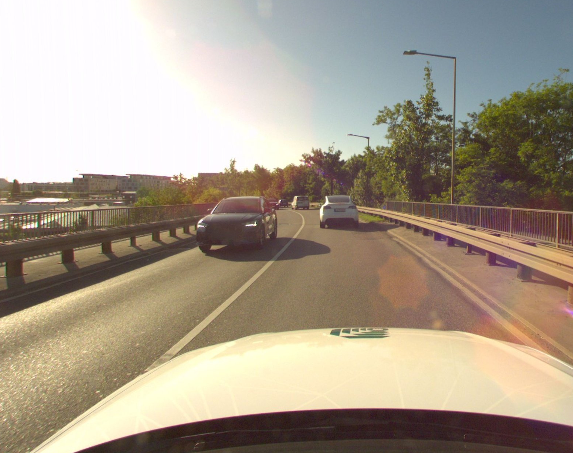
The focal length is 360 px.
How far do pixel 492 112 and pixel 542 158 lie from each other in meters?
3.62

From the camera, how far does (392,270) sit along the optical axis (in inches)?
278

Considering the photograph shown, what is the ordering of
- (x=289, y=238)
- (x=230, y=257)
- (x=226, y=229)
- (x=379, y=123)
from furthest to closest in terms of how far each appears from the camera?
(x=379, y=123)
(x=289, y=238)
(x=226, y=229)
(x=230, y=257)

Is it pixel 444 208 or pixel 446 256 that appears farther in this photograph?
pixel 444 208

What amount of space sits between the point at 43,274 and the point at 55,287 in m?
1.10

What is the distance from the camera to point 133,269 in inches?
352

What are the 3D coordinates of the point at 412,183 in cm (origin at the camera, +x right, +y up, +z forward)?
(967, 312, 2561)

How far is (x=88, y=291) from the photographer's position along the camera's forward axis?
682cm

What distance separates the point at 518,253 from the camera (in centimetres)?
492

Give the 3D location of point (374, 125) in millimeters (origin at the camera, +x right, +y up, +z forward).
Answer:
(8004, 8928, 30713)

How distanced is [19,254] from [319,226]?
42.3 feet

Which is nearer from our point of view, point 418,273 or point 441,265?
point 418,273

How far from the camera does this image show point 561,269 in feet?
12.5

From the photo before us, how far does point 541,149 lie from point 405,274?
1685cm

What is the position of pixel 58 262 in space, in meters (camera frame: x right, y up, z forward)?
(-5.08, -0.75, 9.46)

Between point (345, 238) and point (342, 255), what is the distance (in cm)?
380

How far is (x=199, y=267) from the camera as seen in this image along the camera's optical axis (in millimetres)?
8522

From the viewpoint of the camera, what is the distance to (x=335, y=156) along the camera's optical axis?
45784 mm

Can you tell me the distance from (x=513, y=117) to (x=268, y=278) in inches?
653

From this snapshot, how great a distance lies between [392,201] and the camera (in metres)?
28.4

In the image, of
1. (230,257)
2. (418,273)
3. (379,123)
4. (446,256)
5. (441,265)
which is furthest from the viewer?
(379,123)

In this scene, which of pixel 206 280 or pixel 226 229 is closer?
pixel 206 280

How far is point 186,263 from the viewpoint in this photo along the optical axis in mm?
8974
